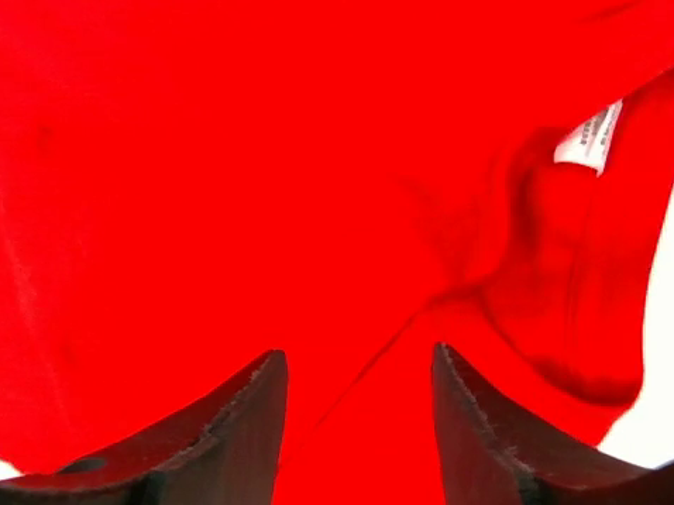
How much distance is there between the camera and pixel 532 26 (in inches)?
7.26

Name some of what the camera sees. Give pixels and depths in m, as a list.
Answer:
- white tag (587,137): 0.179 m

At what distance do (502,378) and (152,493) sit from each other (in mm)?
168

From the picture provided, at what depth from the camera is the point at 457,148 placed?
0.650 ft

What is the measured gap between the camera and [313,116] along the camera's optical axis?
0.22 m

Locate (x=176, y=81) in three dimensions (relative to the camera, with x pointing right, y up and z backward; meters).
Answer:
(-0.065, 0.070, -0.237)

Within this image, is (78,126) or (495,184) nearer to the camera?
(495,184)

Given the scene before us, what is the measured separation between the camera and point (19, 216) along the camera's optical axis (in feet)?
0.91

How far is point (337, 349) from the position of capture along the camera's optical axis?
230mm

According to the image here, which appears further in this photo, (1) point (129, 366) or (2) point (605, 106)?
(1) point (129, 366)

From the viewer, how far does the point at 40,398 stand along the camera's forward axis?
0.31m

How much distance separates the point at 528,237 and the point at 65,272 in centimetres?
21.1

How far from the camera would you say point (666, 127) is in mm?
176

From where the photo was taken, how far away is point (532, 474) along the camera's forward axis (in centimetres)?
6.3

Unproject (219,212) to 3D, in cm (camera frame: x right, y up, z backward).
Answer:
(-5.0, 1.7, -24.3)

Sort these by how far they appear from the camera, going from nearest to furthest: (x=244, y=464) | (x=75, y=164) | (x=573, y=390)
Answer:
(x=244, y=464) < (x=573, y=390) < (x=75, y=164)

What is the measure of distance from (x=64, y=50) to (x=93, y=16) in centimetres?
2.1
